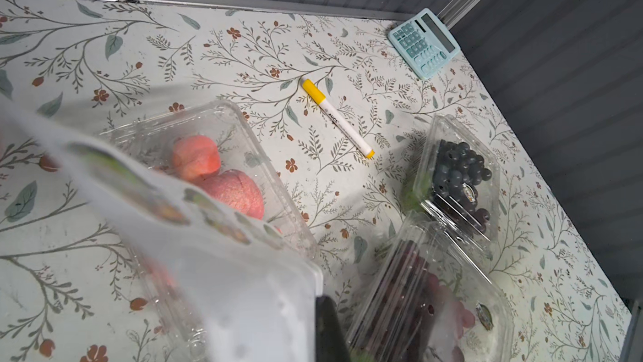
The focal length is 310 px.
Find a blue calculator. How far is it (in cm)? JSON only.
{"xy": [421, 38], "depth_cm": 65.4}
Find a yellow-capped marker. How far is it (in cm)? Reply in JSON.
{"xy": [332, 113], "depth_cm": 44.2}
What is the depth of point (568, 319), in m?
0.510
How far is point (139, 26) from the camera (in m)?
0.363
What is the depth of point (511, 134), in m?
0.710
